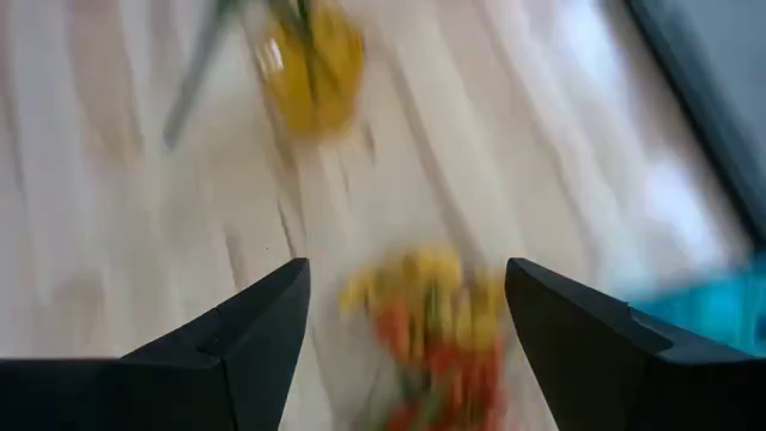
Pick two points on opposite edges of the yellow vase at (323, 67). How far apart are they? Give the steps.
True span ~ 7.0 cm
Endpoints: (264, 86), (362, 55)
Apparent span = sqrt((362 - 264)**2 + (86 - 55)**2) = 103 px
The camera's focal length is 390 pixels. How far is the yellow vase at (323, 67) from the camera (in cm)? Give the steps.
Distance from the camera = focal length * true span / apparent span = 390 * 7.0 / 103 = 26.5 cm
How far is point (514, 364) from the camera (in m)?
0.28
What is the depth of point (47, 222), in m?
0.28
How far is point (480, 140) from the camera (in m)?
0.33
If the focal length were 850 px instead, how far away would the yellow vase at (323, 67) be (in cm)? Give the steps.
Distance from the camera = focal length * true span / apparent span = 850 * 7.0 / 103 = 57.8 cm
